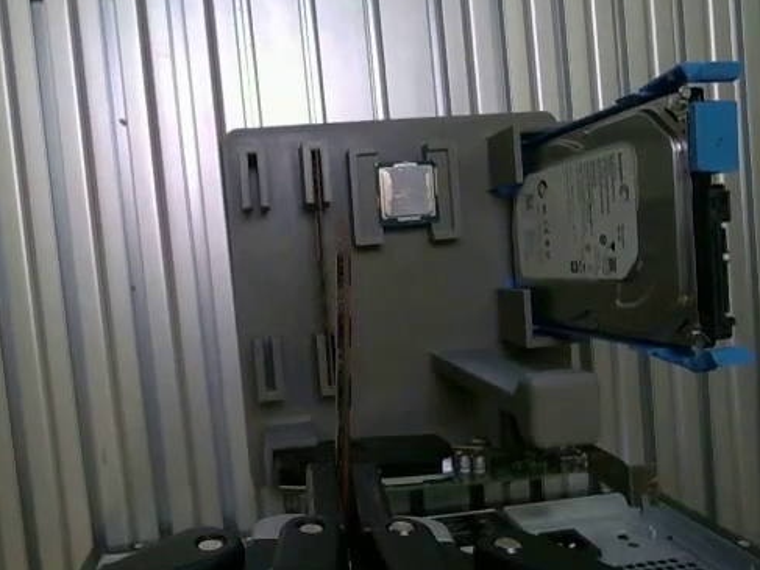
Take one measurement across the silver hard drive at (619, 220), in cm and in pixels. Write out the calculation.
True size: about 9.9 cm
Endpoints: (617, 114), (623, 337)
Apparent size = sqrt((623 - 617)^2 + (337 - 114)^2) = 223 px
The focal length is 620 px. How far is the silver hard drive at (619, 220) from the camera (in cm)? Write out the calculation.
Depth = focal length * true size / apparent size = 620 * 9.9 / 223 = 27.5 cm
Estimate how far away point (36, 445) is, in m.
0.37
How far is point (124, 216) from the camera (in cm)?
36.6
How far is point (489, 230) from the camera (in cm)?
37.6
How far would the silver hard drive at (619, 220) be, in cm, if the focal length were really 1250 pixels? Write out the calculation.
Depth = focal length * true size / apparent size = 1250 * 9.9 / 223 = 55.5 cm
